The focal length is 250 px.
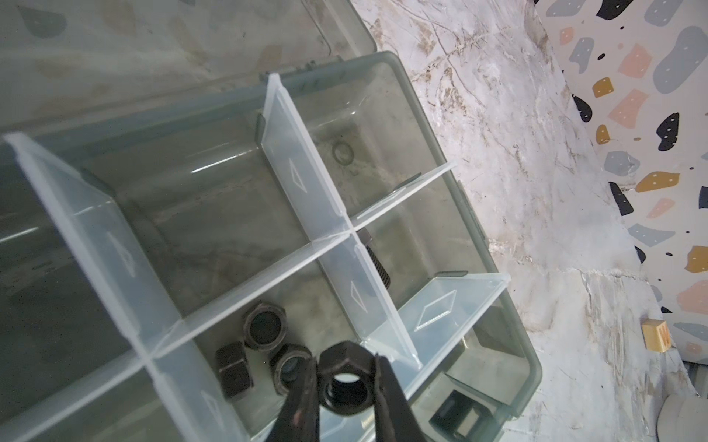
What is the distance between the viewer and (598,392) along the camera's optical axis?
257 mm

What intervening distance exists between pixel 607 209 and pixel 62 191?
483mm

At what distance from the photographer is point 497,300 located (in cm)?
15.4

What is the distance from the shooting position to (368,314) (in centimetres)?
12.4

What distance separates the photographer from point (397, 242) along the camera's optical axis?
177 millimetres

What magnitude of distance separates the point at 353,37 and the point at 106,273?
0.653ft

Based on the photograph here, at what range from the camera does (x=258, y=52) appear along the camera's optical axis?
0.496 ft

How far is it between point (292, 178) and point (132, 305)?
7.9cm

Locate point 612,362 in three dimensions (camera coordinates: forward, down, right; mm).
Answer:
(275, 135, 293)

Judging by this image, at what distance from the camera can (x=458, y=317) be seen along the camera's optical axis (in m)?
0.13

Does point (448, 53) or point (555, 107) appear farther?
point (555, 107)

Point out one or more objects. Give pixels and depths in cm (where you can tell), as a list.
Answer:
- black hex nut [344,386]: 9.0 cm
- pale divider [368,306]: 11.9 cm
- black bolt [377,263]

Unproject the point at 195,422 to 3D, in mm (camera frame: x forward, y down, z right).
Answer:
(72, 52, -45)

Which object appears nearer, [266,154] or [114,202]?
[114,202]

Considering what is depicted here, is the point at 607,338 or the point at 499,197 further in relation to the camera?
the point at 607,338

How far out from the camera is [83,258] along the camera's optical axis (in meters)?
0.06

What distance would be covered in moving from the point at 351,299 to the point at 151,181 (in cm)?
11.4

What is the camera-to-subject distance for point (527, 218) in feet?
0.80
